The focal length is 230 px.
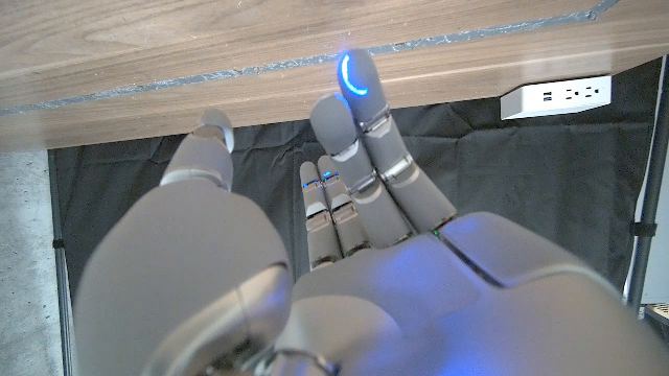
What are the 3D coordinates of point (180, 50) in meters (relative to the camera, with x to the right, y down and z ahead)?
(-0.151, -0.134, 0.235)

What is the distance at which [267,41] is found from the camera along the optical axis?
9.14 inches

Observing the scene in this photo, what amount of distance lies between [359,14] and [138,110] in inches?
16.06

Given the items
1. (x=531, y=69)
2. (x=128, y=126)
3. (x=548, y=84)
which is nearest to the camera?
(x=531, y=69)

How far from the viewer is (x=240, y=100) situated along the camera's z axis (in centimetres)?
39.1

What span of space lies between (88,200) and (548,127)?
4.025 ft

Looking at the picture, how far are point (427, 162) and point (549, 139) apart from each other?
10.11 inches

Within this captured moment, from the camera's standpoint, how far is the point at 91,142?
24.15 inches

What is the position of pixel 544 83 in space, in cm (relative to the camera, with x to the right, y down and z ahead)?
(38.3, -18.3, 41.3)

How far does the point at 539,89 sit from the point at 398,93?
0.812 feet

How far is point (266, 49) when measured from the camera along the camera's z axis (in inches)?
9.67

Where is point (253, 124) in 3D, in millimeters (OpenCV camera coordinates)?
(-186, -156, 566)

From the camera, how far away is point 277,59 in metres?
0.267

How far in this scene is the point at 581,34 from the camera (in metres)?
0.267

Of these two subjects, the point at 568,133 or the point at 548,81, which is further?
the point at 568,133

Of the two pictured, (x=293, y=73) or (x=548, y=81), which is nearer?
(x=293, y=73)

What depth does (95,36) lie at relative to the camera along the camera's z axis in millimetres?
204

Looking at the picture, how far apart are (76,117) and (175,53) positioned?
1.112ft

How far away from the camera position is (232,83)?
322mm

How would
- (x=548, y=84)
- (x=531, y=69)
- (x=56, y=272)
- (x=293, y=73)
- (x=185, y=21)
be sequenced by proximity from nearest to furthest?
1. (x=185, y=21)
2. (x=293, y=73)
3. (x=531, y=69)
4. (x=548, y=84)
5. (x=56, y=272)

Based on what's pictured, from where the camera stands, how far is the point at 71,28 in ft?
0.631

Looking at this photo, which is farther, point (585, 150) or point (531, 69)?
point (585, 150)

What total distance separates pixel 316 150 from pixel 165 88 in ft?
1.048
